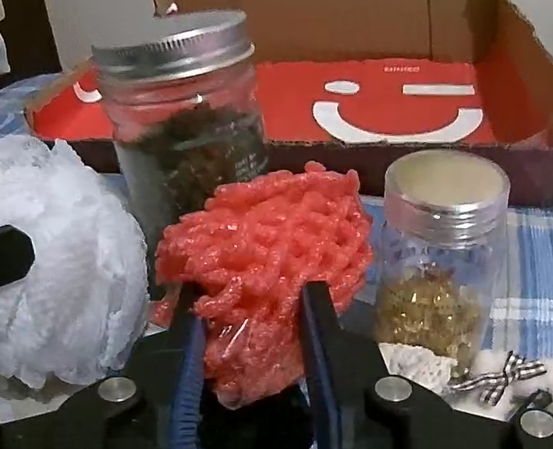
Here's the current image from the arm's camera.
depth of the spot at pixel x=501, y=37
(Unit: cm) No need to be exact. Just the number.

39

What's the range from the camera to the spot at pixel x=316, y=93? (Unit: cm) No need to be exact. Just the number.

41

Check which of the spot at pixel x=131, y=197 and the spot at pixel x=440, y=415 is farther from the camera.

spot at pixel x=131, y=197

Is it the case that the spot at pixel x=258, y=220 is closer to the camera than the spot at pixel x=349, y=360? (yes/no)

no

